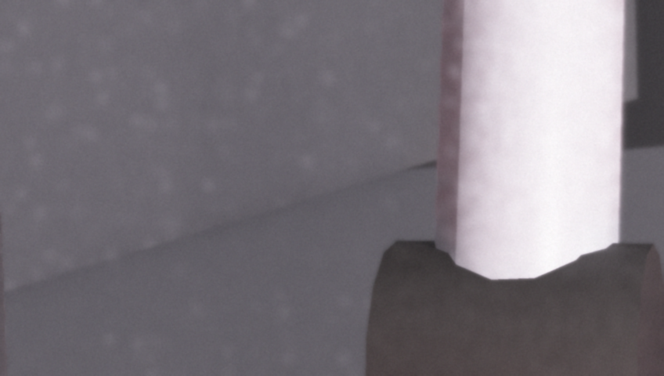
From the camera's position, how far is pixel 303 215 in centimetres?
479.8

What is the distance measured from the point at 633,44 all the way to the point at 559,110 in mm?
5580

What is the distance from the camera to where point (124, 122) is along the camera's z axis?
446.1 centimetres

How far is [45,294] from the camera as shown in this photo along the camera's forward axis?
4.18 metres

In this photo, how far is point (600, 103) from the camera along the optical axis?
26.54 inches

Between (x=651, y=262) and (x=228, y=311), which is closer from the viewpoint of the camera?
(x=651, y=262)

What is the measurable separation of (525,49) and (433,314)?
0.09m

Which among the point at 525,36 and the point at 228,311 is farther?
the point at 228,311

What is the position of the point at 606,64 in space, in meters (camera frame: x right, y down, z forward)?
(0.090, -0.040, 0.677)

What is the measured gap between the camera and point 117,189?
445.9 cm

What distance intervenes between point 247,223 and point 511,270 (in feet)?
13.43

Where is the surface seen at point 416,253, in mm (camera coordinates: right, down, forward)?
(27, 21, 677)

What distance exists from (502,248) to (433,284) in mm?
25

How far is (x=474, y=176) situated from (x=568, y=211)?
32mm

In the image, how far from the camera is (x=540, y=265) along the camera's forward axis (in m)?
0.66

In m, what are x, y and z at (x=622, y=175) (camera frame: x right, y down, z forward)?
(0.712, -0.032, 5.080)

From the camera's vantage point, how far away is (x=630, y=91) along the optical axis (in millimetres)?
6178

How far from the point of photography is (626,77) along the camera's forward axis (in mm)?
6149

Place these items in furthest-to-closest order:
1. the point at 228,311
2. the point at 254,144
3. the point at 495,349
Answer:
the point at 254,144
the point at 228,311
the point at 495,349

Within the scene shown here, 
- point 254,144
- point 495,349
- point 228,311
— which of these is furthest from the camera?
point 254,144

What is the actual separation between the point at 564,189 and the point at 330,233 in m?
3.94

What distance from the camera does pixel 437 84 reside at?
537.9 centimetres
